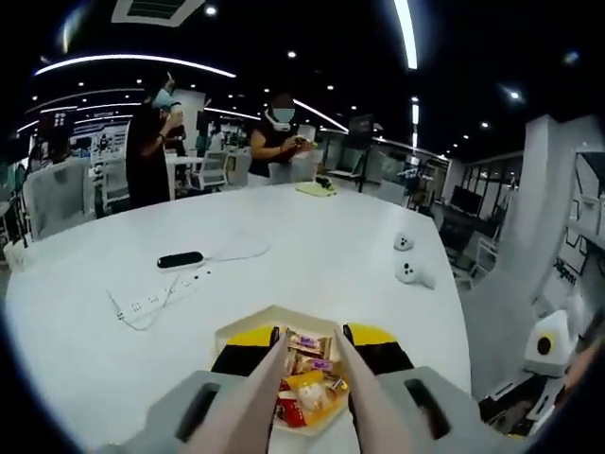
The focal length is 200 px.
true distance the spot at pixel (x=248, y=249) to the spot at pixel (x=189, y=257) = 0.167 meters
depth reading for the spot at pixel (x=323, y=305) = 0.386 meters
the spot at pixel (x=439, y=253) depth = 0.769 meters
